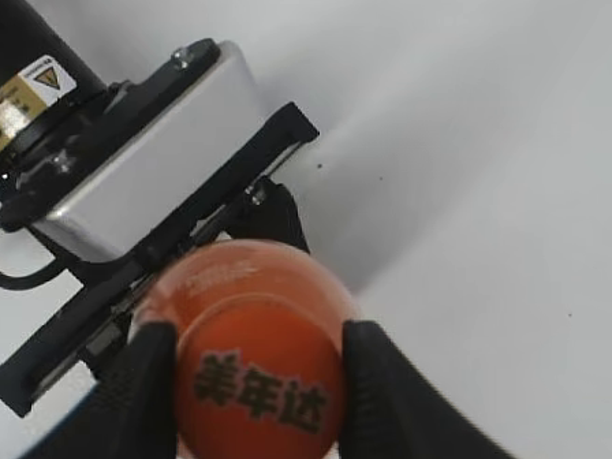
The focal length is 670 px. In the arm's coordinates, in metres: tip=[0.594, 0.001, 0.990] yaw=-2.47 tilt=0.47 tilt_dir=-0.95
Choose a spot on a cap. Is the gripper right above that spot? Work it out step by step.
Cap: pixel (261, 398)
Where the gripper would land: (263, 379)
Gap right in the image ≈ -0.001 m
Gap up in the image ≈ -0.002 m
Image right, in the arm's axes = (cos(yaw), sin(yaw)) = (cos(-2.47), sin(-2.47)) = (-0.783, -0.622)
Image up, in the arm's axes = (-sin(yaw), cos(yaw)) = (0.622, -0.783)
Move = gap right × image right + gap up × image up = -0.001 × (-0.783, -0.622) + (-0.002) × (0.622, -0.783) = (0.000, 0.002) m
Target = tip + move = (0.594, 0.001) + (0.000, 0.002) = (0.594, 0.003) m
Distance to move = √(0.000² + 0.002²) = 0.002 m
Lined up (within 0.02 m)? 0.002 < 0.02, so yes
